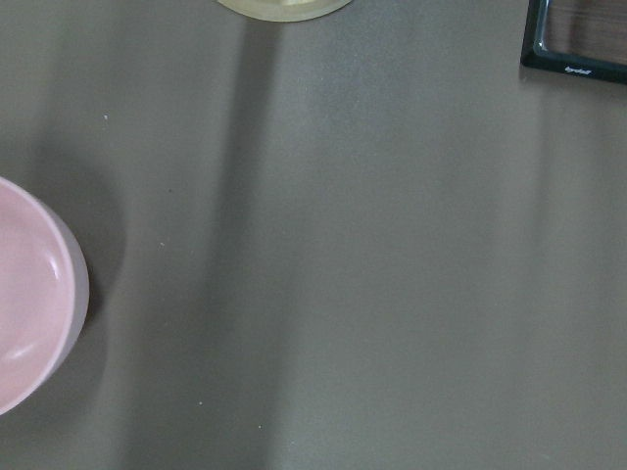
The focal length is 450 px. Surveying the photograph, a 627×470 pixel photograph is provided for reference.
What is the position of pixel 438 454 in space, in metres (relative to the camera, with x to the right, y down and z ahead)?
(0.077, 0.138, 0.283)

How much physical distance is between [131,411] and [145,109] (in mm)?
195

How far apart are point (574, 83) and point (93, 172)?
32.1 centimetres

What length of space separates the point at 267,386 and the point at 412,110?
7.92 inches

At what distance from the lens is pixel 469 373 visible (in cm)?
28.6

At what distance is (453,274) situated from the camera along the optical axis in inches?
11.42

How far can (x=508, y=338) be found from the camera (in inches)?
11.31

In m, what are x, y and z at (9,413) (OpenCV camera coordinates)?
(-0.195, 0.115, 0.288)

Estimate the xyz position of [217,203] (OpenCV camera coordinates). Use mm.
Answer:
(-63, -20, 294)

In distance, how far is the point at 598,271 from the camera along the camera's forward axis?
0.29m

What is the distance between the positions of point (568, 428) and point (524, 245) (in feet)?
0.39

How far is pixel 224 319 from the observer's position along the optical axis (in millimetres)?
289

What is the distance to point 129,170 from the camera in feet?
0.97

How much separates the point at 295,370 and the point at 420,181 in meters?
0.14

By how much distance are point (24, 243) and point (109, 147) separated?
0.268 ft

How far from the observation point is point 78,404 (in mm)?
287

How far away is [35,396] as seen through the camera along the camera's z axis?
288mm

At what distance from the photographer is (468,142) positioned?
0.29m
